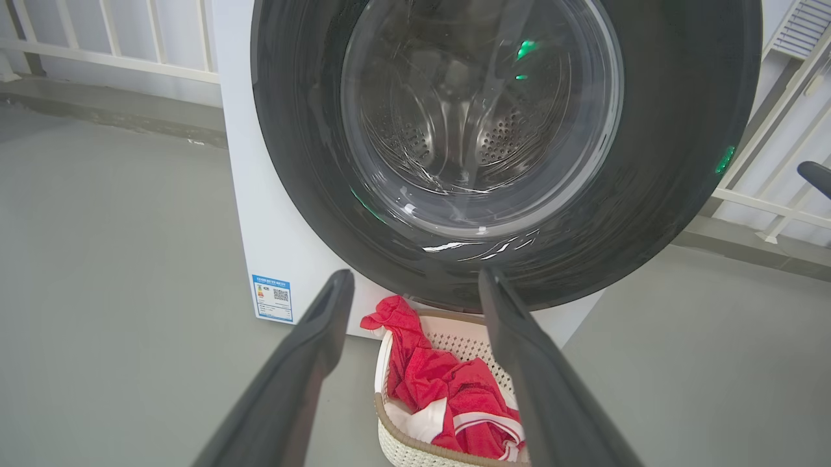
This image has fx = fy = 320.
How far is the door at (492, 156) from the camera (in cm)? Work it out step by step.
Physical span ≈ 50.0 cm
Edge pixels: (270, 156), (731, 156)
Apparent span = 731 - 270 = 461 px
Depth = focal length · physical span / apparent span = 320 · 50.0 / 461 = 34.7 cm
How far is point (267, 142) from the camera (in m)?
0.395
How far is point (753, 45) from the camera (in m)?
0.246
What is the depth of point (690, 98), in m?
0.299
